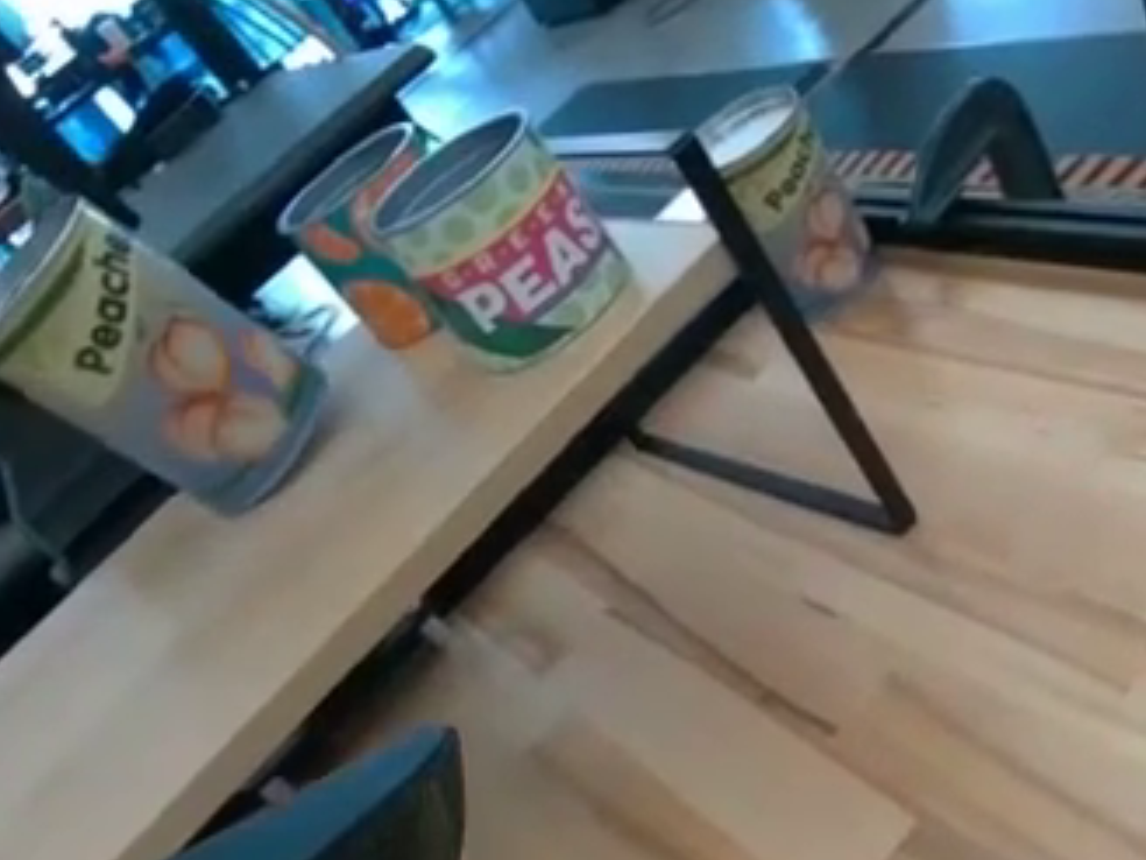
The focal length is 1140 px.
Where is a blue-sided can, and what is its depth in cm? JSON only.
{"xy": [759, 134], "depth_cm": 54.3}
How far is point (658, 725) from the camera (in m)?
0.454
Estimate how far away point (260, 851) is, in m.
0.077
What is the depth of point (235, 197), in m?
0.859
